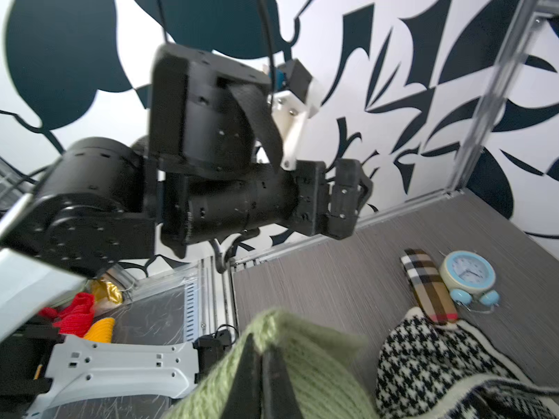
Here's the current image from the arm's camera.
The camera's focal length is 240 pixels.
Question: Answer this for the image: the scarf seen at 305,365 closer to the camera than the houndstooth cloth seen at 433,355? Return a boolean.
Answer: true

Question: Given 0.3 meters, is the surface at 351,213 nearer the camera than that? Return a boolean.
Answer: true

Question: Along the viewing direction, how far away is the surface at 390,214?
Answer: 68.2 centimeters

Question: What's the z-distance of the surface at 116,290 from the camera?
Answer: 65.3 centimeters

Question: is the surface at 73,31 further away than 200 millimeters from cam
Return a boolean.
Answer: true

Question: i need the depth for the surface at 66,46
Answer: 35.2 centimeters

